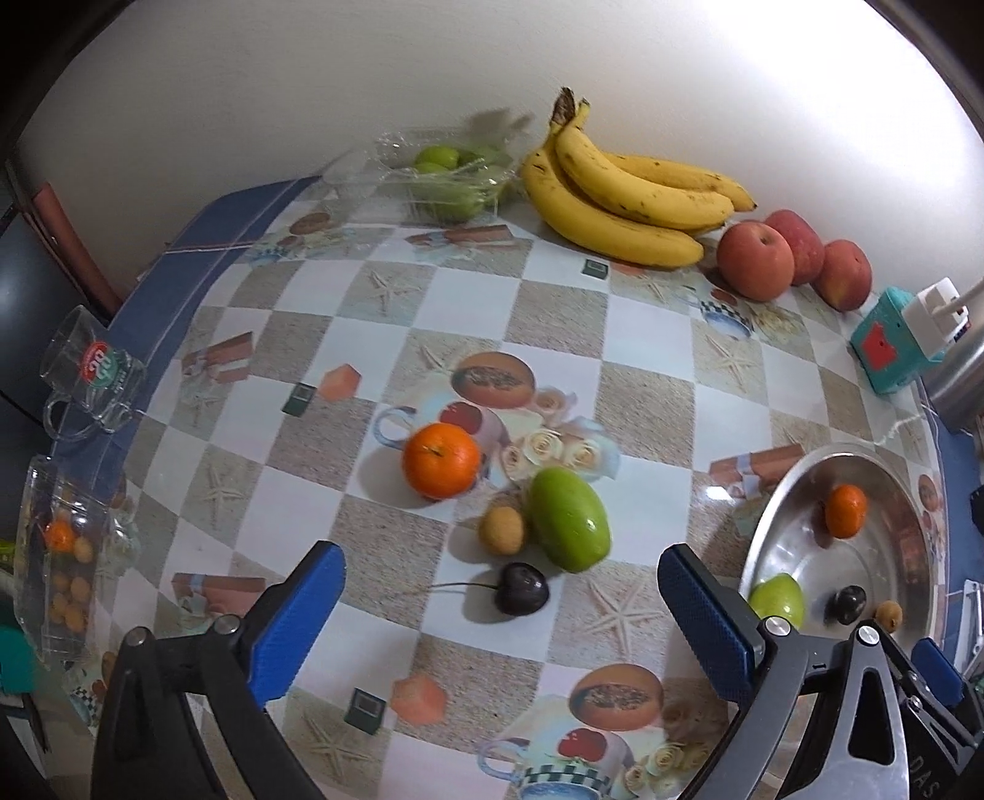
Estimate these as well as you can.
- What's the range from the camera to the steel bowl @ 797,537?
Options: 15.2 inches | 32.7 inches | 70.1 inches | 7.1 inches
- 7.1 inches
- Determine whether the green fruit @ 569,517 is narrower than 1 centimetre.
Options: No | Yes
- No
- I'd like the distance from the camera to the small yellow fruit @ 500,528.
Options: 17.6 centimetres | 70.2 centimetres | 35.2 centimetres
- 17.6 centimetres
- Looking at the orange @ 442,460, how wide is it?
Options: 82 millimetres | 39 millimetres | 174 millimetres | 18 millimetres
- 39 millimetres
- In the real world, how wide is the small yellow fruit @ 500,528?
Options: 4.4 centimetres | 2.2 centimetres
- 2.2 centimetres
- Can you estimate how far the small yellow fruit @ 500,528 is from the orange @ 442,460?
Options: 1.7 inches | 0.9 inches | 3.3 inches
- 1.7 inches
